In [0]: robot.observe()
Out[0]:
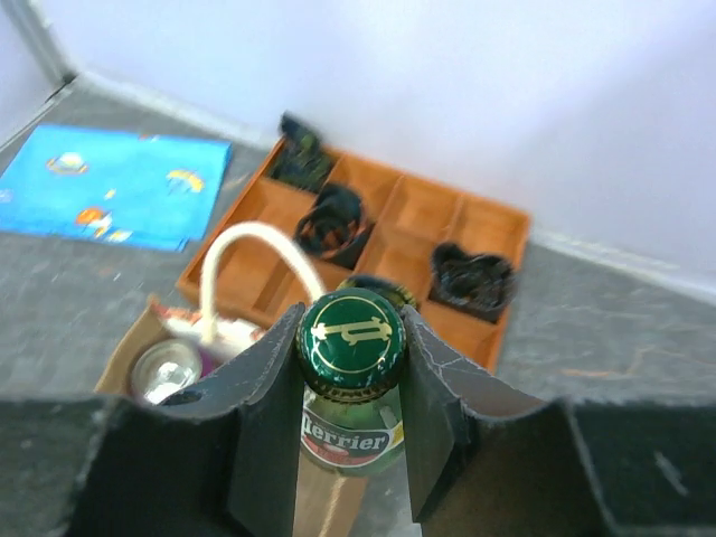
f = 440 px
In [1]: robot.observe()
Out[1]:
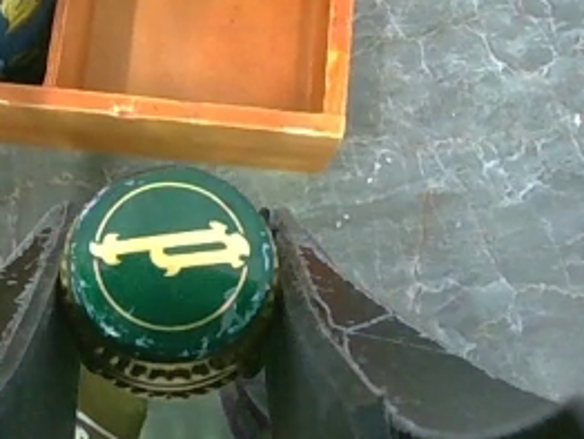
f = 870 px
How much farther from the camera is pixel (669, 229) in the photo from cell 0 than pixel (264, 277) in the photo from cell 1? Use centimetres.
39.2 centimeters
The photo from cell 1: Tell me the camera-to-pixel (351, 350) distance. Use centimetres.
9.6 centimeters
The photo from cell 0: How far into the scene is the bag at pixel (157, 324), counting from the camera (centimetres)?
35.3 centimeters
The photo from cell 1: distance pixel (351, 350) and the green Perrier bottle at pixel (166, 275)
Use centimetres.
3.2 centimeters
